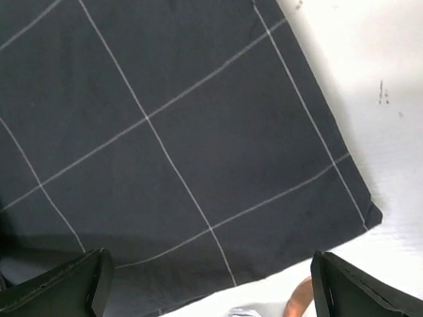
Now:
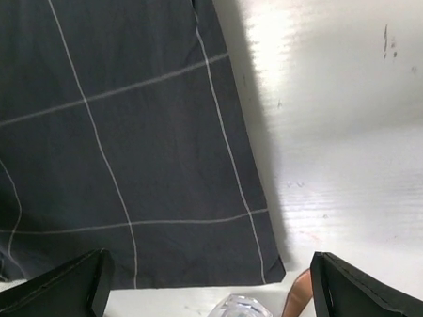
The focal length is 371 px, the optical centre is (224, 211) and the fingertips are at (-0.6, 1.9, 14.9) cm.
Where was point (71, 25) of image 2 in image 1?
[125, 52]
